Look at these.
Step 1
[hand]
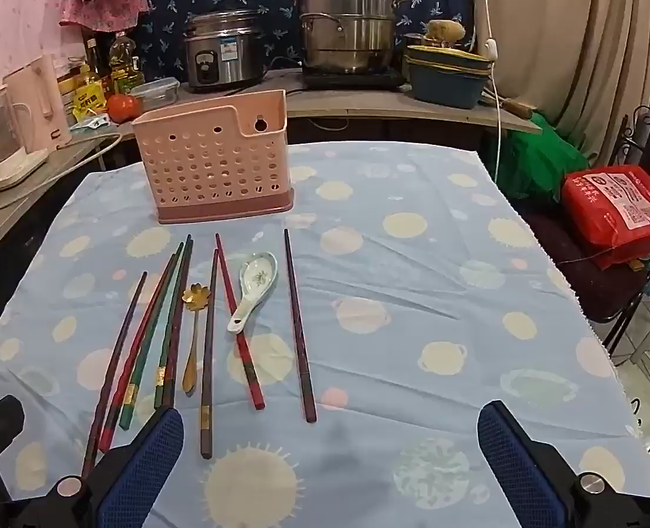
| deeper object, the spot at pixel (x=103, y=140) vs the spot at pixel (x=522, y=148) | the spot at pixel (x=522, y=148) |
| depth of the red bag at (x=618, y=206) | 76 centimeters |
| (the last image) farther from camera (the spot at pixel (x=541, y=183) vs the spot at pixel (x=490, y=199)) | the spot at pixel (x=541, y=183) |
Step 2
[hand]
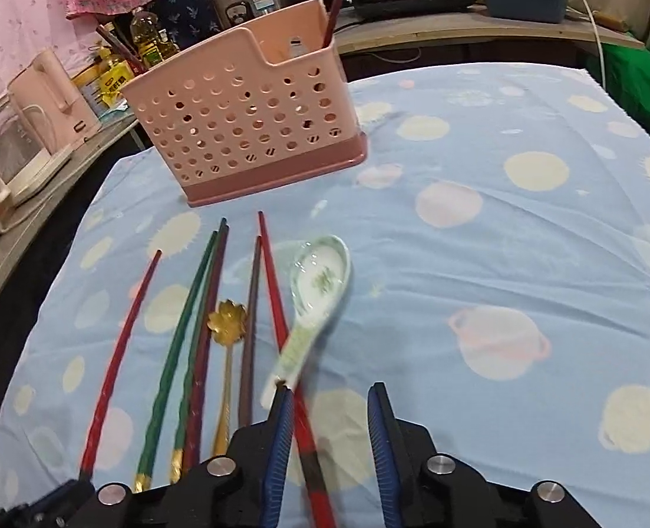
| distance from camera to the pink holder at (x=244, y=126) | 29 centimeters |
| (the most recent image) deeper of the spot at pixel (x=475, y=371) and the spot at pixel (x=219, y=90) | the spot at pixel (x=219, y=90) |
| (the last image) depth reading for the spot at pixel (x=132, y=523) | 5 centimeters |
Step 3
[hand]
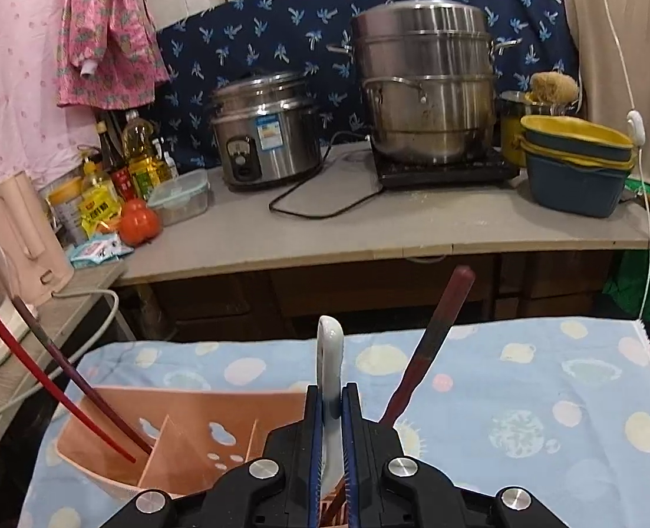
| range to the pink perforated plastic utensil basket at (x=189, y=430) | 21 centimeters |
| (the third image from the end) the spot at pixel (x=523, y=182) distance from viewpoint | 93 centimeters |
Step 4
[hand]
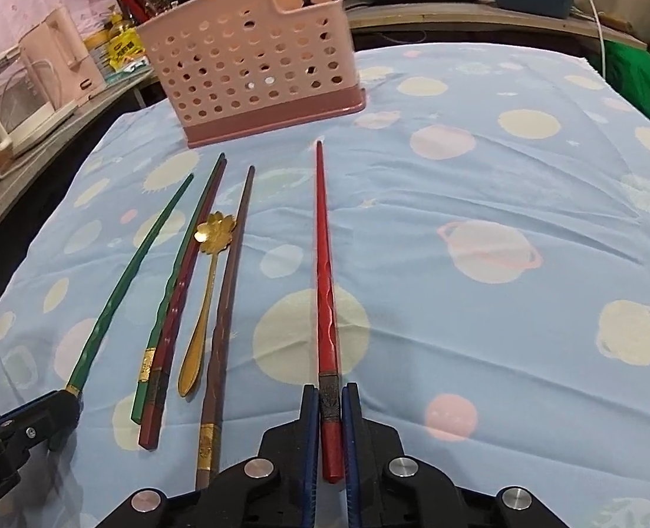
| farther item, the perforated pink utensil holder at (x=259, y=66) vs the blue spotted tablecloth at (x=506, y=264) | the perforated pink utensil holder |
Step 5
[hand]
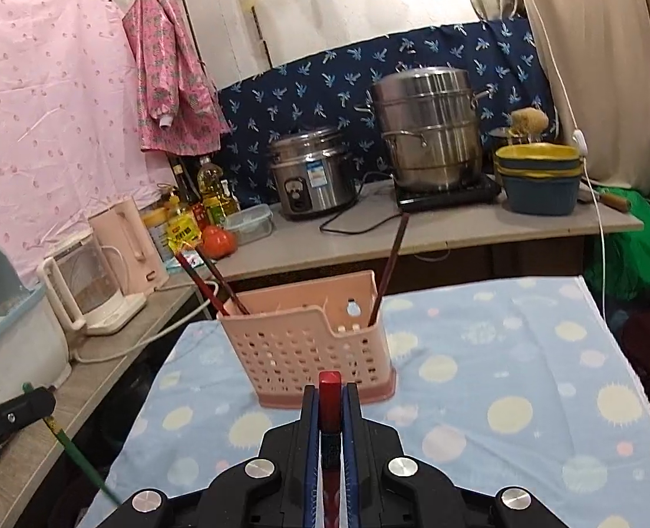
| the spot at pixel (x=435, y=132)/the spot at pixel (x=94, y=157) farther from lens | the spot at pixel (x=94, y=157) |
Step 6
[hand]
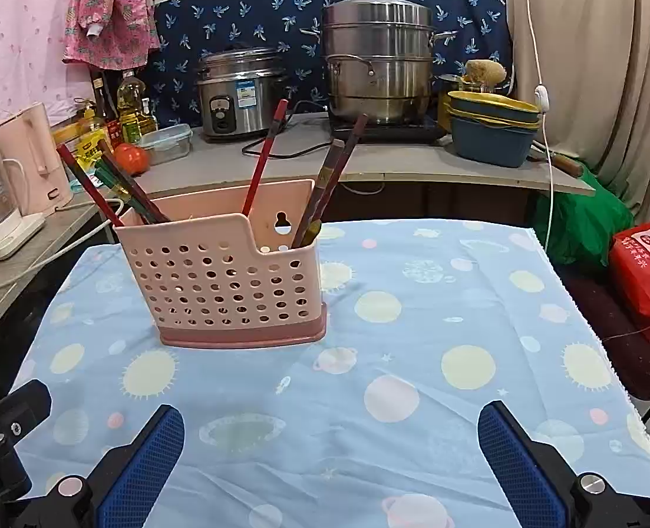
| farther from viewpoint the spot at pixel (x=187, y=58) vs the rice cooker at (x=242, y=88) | the spot at pixel (x=187, y=58) |
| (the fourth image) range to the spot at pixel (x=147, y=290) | 21 centimeters |
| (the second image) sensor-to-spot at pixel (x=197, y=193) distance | 35 centimeters |
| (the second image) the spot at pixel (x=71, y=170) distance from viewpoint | 50 centimeters |
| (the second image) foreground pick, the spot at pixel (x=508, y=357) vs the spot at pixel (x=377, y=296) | the spot at pixel (x=508, y=357) |
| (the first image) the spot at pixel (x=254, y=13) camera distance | 92 centimeters |
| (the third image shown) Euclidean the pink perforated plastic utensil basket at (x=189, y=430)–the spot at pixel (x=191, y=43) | 108 centimeters |
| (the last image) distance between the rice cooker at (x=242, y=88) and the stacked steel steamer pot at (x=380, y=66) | 36 centimeters |
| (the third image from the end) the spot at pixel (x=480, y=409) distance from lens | 12 centimeters |
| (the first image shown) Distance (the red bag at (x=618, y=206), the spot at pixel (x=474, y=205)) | 68 centimeters |
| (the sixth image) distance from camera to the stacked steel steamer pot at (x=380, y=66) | 74 centimeters |
